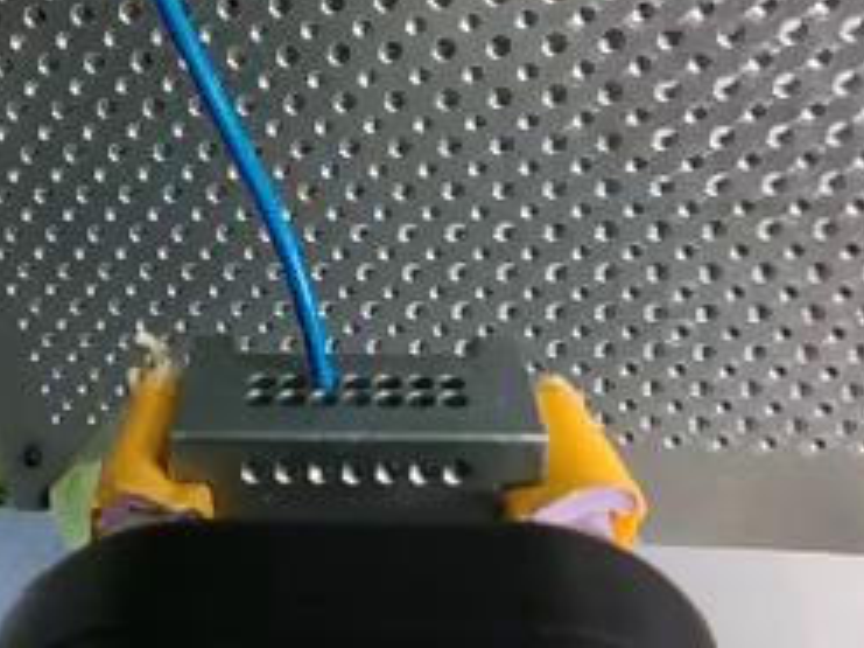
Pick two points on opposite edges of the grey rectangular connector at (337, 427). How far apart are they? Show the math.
Real size ≈ 4.4 cm
Edge pixels: (173, 427), (543, 427)
Apparent size = 543 - 173 = 370 px
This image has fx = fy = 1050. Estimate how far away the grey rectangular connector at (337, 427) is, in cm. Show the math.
Depth = focal length * real size / apparent size = 1050 * 4.4 / 370 = 12.5 cm
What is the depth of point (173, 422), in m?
0.126
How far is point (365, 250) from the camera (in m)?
0.446
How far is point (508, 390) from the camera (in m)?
0.131
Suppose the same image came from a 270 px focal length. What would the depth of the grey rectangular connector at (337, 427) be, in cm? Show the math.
Depth = focal length * real size / apparent size = 270 * 4.4 / 370 = 3.2 cm
